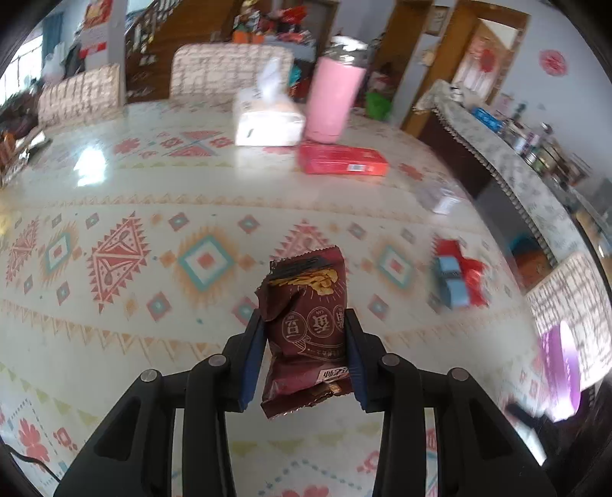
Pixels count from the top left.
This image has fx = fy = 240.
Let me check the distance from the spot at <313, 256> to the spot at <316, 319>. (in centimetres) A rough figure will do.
I'd say 4 centimetres.
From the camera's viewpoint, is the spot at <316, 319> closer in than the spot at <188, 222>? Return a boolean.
True
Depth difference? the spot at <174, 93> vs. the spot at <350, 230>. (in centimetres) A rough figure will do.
Roughly 33 centimetres.
